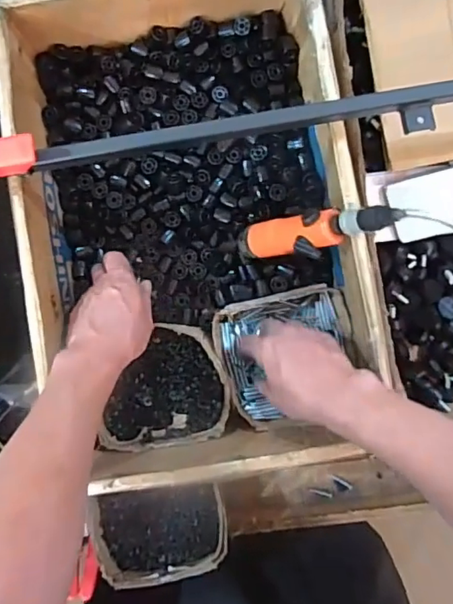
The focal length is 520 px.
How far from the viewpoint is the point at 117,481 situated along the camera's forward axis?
1.754 feet

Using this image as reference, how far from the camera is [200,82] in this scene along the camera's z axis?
2.112 feet

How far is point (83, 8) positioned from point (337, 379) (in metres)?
0.475

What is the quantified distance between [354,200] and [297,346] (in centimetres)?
15.7

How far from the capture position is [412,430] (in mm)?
459

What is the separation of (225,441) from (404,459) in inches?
8.33

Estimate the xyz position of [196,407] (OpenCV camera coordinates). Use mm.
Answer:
(-39, 118, 646)

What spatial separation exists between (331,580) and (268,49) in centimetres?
66.4

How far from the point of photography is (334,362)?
0.527m

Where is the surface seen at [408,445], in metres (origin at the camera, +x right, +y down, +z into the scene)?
(0.145, 0.110, 0.459)

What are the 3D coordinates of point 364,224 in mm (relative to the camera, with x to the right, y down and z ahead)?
(128, -79, 498)

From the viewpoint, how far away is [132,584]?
65.5cm

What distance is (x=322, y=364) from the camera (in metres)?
0.520

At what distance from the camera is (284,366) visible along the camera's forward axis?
1.749 ft

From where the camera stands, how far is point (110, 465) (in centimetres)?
57.7

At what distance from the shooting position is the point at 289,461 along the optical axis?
53.8 centimetres
